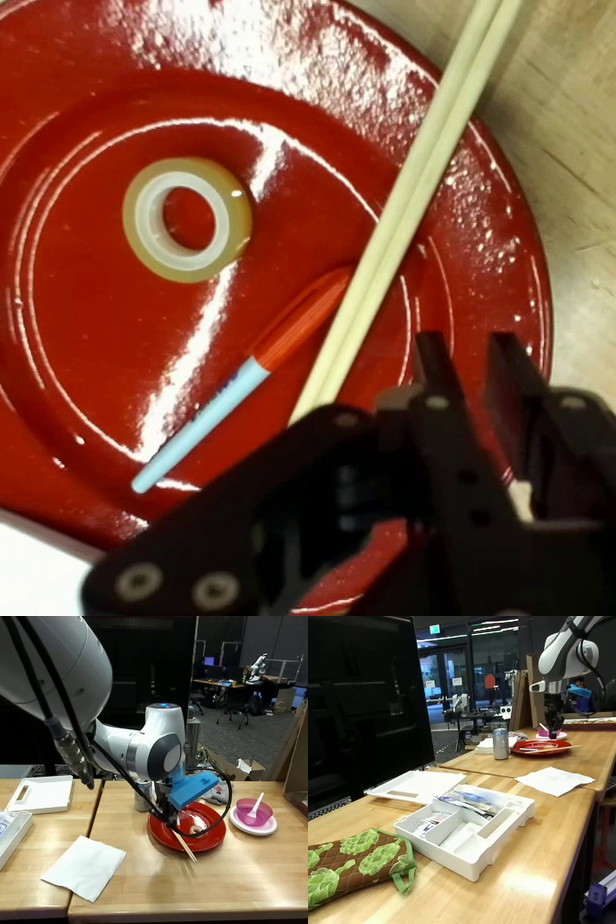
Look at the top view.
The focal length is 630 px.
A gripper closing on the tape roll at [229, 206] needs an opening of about 4.7 cm.
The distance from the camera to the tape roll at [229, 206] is 22.8 cm.
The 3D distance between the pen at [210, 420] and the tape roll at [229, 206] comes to 9.0 cm.
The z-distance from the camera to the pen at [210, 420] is 25.8 cm.
